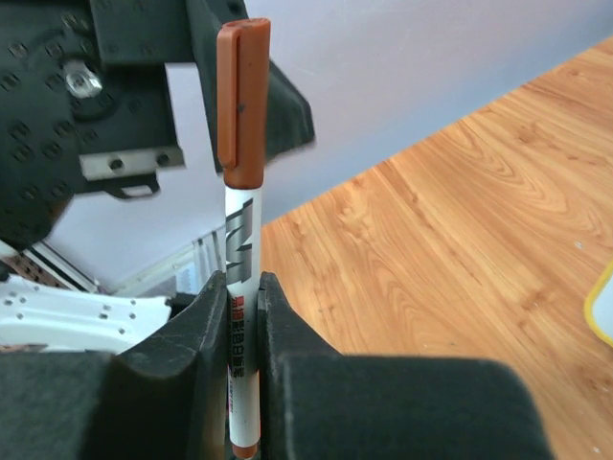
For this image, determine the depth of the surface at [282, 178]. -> 705 millimeters
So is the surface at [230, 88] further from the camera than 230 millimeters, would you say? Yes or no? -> no
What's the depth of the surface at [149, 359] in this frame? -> 71 millimeters
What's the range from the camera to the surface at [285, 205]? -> 744 millimeters
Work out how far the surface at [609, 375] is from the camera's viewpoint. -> 375 millimeters
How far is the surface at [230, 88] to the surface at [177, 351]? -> 62 millimeters
